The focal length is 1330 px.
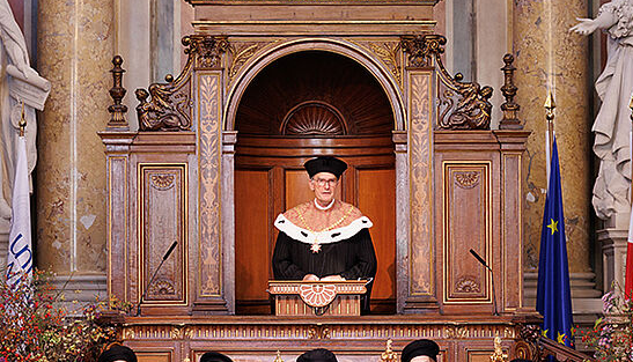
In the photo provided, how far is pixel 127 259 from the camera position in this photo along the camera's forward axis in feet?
35.8

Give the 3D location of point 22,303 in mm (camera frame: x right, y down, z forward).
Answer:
(-2115, 882, 9578)

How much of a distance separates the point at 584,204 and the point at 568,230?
0.31 meters

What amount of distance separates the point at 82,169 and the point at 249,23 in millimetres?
2357

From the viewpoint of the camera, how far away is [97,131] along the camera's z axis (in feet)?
40.8

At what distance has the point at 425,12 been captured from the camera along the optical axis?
11203 millimetres

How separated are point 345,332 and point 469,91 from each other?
2328 mm

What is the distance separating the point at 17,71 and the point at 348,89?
9.92ft

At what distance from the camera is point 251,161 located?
482 inches

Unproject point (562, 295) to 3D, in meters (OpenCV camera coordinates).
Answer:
(2.06, 0.96, 11.19)

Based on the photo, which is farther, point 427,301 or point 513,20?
point 513,20

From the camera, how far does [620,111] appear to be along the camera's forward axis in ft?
39.7

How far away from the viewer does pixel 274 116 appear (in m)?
12.3

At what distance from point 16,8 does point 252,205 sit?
10.1 ft

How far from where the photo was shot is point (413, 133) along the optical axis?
36.4 ft

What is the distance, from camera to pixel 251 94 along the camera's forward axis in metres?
12.1

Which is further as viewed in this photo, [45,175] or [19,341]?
[45,175]

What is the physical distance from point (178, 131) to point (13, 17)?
2.25 metres

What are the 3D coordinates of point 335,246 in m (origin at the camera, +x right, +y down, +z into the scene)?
(0.16, 0.56, 11.34)

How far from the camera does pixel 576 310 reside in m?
12.3

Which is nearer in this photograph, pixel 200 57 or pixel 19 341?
pixel 19 341
